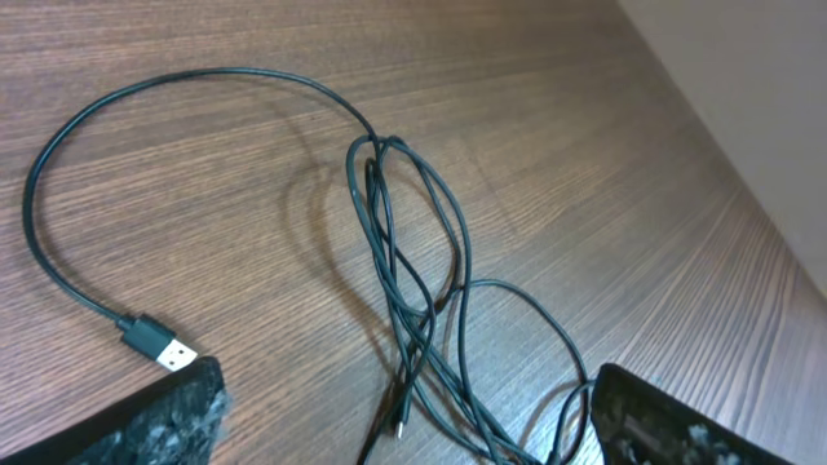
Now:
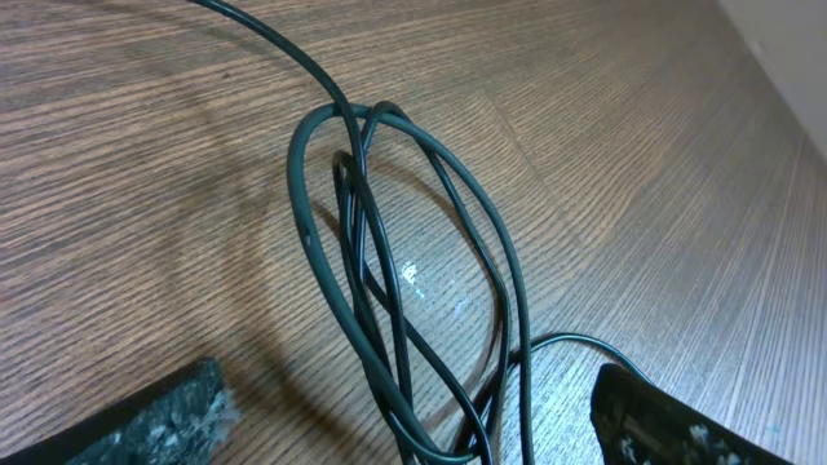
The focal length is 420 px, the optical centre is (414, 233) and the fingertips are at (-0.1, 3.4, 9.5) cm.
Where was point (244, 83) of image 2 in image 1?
[322, 123]
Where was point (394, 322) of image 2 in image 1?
[390, 249]
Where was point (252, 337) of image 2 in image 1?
[319, 245]
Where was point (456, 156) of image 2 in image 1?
[437, 171]
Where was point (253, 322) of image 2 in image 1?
[320, 239]
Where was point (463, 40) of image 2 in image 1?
[449, 103]
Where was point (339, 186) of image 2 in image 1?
[367, 177]
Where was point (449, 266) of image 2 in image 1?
[426, 231]
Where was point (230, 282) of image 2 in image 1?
[310, 219]
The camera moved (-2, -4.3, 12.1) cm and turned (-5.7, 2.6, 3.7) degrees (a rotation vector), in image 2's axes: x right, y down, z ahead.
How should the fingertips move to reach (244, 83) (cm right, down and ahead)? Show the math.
Same point in image 1: (322, 123)
Lens distortion: small
With the camera's turn undone = (322, 123) rotated by (5.7, -2.6, -3.7) degrees = (290, 83)
Parallax in x = 290 - 244 = 46 px
Pixels from centre = 290 - 414 = -124 px
Depth = (focal length · move right - pixels from centre · move ahead) / parallax = (420 · (-2) - (-124) · 12.1) / 46 = (-840 - (-1500.4)) / 46 = 660.4 / 46 = 14.4 cm
Right of the camera = (x - centre x) · depth / focal length = (244 - 414) · 14.4 / 420 = -5.8 cm
Down from the camera = (y - centre y) · depth / focal length = (83 - 233) · 14.4 / 420 = -5.1 cm
Offset = (right, down, depth) - fingertips = (-5.8, -5.1, 14.4) - (-0.1, 3.4, 9.5) = (-5.7, -8.5, 4.9) cm
If I closed now, would that point be between the fingertips? no
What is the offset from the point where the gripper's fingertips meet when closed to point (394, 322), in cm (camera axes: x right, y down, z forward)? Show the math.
Same point in image 1: (390, 249)
Lens distortion: small
With the camera's turn undone = (390, 249) rotated by (5.7, -2.6, -3.7) degrees = (371, 209)
Parallax in y = 209 - 322 = -113 px
Pixels from centre = 209 - 233 = -24 px
Depth = (focal length · move down - pixels from centre · move ahead) / parallax = (420 · (-4.3) - (-24) · 12.1) / (-113) = (-1806 - (-290.4)) / (-113) = -1515.6 / (-113) = 13.4 cm
Right of the camera = (x - centre x) · depth / focal length = (394 - 414) · 13.4 / 420 = -0.6 cm
Down from the camera = (y - centre y) · depth / focal length = (322 - 233) · 13.4 / 420 = 2.8 cm
Offset = (right, down, depth) - fingertips = (-0.6, 2.8, 13.4) - (-0.1, 3.4, 9.5) = (-0.5, -0.6, 3.9) cm
If I closed now, would that point be between the fingertips? no
